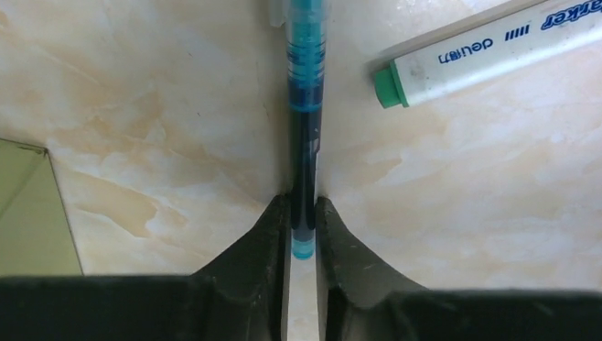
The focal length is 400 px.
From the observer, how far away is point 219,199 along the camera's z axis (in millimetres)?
151

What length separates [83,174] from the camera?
14.5cm

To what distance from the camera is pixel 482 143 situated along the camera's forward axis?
12.3 cm

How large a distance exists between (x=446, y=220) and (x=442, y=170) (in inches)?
1.14

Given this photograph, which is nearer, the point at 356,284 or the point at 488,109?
the point at 356,284

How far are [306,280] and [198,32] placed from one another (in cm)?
13.0

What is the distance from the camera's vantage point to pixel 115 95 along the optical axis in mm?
118

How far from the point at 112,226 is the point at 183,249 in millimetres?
31

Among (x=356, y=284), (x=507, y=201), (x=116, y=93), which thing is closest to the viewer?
(x=356, y=284)

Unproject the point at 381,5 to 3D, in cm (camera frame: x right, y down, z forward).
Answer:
(1.9, -4.0, 9.3)

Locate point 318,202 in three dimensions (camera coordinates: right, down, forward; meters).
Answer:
(0.006, 0.011, 0.136)

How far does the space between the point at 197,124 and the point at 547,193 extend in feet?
0.401

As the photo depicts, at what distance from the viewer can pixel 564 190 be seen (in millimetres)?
136

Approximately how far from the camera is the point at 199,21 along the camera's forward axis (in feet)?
0.326

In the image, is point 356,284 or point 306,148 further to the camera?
point 306,148

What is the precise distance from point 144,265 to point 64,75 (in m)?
0.107

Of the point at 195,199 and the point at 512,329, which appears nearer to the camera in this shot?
the point at 512,329

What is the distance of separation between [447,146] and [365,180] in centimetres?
3.0

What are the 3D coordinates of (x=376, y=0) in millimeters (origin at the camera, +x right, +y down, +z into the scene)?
(18, -40, 93)

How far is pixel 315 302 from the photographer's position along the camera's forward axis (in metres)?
0.208

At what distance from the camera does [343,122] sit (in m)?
0.120

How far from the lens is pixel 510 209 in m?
0.145

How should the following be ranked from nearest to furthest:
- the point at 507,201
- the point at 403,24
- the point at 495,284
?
1. the point at 403,24
2. the point at 507,201
3. the point at 495,284
